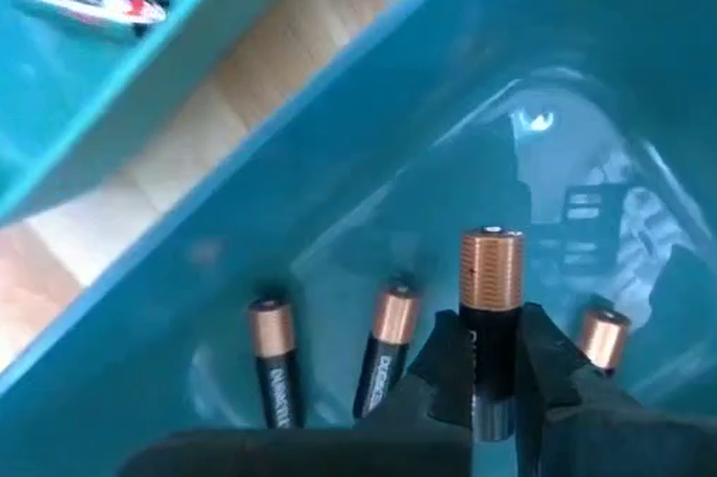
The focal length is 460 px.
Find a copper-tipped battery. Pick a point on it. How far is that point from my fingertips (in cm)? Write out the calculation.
Where the fingertips would meet: pixel (468, 338), depth ≈ 10.9 cm
Copper-tipped battery: pixel (490, 304), depth ≈ 9.7 cm
Ahead = object depth − fingertip depth = 9.7 − 10.9 = -1.2 cm
Right of the fingertips ≈ 0.4 cm
Down from the fingertips ≈ -0.9 cm
Distance = √(ahead² + right² + down²) = √((-1.2)² + 0.4² + (-0.9)²) = 1.6 cm
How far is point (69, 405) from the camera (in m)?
0.12
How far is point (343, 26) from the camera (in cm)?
13.9
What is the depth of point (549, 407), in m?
0.06
